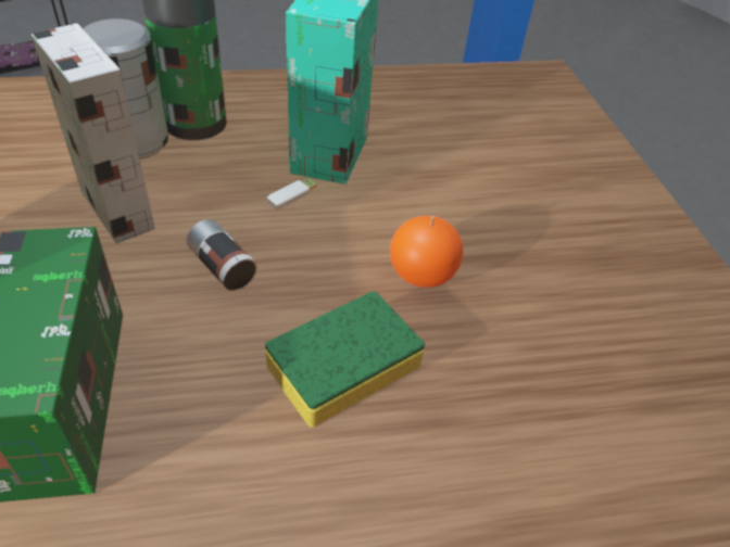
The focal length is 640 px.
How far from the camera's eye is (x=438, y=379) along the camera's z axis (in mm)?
486

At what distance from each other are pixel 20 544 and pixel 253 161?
0.41 meters

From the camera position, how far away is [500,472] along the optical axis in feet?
1.43

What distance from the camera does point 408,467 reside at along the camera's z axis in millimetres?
433

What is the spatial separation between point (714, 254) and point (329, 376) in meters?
0.40

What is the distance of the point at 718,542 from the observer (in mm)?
412

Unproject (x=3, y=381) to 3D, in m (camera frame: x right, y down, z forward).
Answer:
(-0.199, 0.060, 0.347)

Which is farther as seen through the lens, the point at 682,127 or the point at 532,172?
the point at 682,127

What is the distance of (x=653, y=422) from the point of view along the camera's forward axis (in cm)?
47.2

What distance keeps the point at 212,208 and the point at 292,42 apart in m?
0.17

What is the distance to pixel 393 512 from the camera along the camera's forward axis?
410 millimetres

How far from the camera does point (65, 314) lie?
383mm

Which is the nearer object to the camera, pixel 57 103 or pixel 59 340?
pixel 59 340

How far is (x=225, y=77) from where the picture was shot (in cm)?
78.1

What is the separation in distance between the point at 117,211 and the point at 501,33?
1490 mm

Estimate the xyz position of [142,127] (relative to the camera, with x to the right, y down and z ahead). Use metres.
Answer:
(-0.220, -0.145, 0.628)
